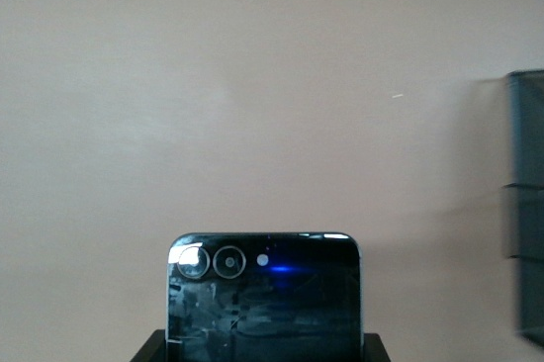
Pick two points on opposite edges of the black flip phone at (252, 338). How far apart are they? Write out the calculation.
Physical size ≈ 7.3 cm
Endpoints: (166, 338), (361, 338)
Apparent size = 361 - 166 = 195 px
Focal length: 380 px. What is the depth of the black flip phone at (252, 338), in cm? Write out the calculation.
Distance from the camera = focal length · physical size / apparent size = 380 · 7.3 / 195 = 14.2 cm
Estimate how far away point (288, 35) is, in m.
0.416
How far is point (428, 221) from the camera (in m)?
0.456
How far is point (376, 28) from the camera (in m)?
0.430
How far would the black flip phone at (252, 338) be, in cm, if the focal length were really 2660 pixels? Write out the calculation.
Distance from the camera = focal length · physical size / apparent size = 2660 · 7.3 / 195 = 99.6 cm
